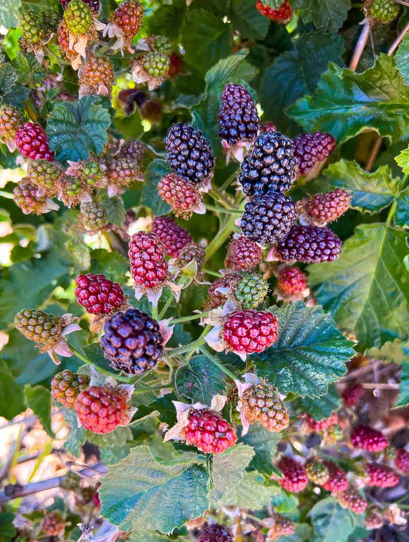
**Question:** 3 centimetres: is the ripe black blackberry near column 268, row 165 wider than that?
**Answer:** No.

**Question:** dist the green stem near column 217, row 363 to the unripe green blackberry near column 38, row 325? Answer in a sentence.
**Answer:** I get 6.6 centimetres.

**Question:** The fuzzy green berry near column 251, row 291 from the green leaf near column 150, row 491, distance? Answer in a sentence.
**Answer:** I'd say 9.5 centimetres.

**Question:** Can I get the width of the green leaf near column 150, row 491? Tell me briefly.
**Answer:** Around 4.3 centimetres across.

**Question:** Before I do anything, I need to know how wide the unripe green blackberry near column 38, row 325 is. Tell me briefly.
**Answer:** 1.1 centimetres

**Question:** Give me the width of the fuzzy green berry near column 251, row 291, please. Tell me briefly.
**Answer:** Approximately 1.3 centimetres.

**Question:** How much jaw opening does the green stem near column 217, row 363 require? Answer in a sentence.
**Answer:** It's about 0.2 centimetres across.

